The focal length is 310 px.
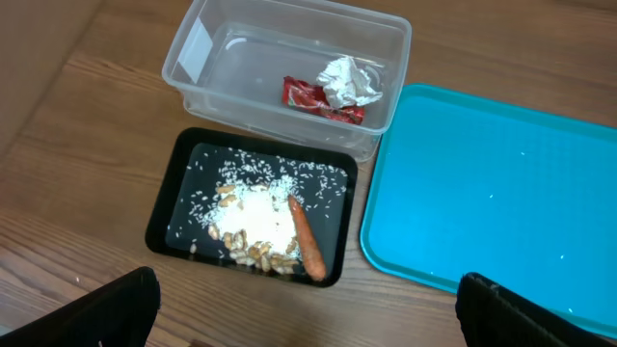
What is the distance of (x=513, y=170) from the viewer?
47.7cm

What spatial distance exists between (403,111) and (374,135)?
13.8 cm

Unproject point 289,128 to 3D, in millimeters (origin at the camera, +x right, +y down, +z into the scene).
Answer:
(-28, -65, 448)

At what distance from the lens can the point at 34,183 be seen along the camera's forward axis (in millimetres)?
485

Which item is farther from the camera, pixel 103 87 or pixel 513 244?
pixel 103 87

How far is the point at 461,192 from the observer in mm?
469

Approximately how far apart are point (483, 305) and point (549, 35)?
2.175ft

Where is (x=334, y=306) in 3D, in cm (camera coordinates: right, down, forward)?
(3.3, 18.0, 42.9)

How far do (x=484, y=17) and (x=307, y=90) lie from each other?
36.2cm

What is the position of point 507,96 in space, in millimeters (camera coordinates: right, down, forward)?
(329, -129, 516)

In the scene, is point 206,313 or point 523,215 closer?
point 206,313

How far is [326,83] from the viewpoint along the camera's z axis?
45.8 cm

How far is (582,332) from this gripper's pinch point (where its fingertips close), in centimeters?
6.5

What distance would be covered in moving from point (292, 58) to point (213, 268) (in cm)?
36.2

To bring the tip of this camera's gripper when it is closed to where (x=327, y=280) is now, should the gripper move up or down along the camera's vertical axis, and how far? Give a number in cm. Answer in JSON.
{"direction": "down", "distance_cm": 11.3}

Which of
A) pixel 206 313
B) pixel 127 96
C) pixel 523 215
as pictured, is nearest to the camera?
pixel 206 313

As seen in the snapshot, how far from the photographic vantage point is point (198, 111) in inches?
18.71

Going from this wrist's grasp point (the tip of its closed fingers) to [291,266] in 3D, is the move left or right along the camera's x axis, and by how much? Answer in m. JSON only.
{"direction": "left", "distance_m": 0.024}

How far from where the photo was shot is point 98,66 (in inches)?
21.45

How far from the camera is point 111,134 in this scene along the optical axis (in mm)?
506

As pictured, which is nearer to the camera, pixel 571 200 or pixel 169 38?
pixel 571 200

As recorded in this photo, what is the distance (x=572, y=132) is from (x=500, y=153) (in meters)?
0.125

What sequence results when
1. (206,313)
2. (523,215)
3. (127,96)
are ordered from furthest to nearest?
1. (127,96)
2. (523,215)
3. (206,313)

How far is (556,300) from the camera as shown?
1.393 feet

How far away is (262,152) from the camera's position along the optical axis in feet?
1.606

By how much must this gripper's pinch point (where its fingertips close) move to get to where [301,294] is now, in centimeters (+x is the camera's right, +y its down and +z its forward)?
(-1.1, 13.2, 33.7)

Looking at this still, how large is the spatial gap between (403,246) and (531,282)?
18.2cm
